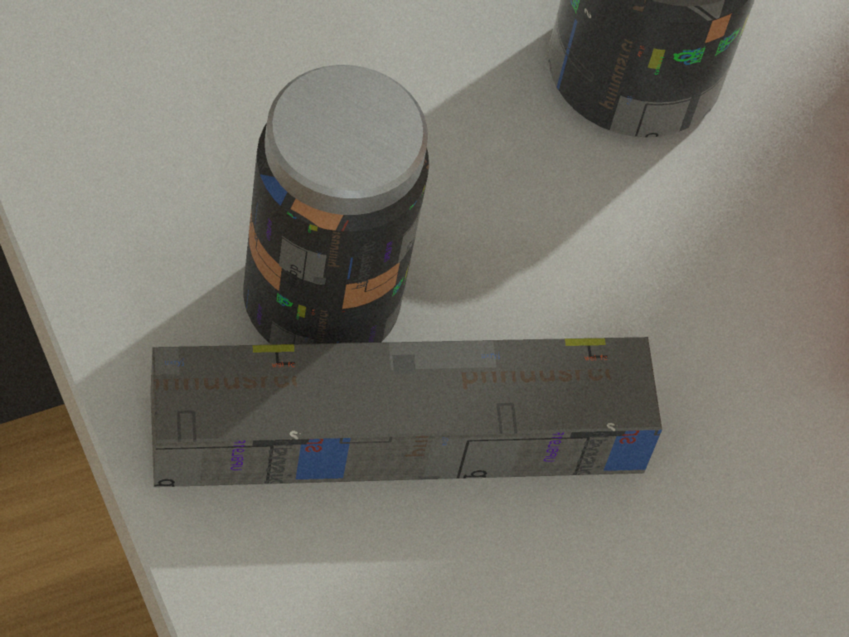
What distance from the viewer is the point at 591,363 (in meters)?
0.971

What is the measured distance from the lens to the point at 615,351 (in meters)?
0.975

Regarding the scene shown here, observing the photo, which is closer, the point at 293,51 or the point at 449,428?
the point at 449,428

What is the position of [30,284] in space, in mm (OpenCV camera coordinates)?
(-158, -13, 1006)

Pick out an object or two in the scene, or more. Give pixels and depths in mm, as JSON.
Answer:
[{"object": "box", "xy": [401, 410], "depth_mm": 951}]

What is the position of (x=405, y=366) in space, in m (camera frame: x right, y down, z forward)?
(-0.007, 0.018, 0.961)

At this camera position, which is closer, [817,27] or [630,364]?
[630,364]

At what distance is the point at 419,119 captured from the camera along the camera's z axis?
0.915m

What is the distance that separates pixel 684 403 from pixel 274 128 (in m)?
0.217

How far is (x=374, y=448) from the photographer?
0.953m

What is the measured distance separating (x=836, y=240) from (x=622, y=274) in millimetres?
96

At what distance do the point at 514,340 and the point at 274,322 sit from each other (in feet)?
0.310

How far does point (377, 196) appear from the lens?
0.901 metres

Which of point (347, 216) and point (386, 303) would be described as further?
point (386, 303)

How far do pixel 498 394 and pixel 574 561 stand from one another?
7.2 centimetres

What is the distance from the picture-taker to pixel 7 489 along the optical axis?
1.826 meters

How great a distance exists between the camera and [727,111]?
42.83 inches

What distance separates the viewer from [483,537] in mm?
971
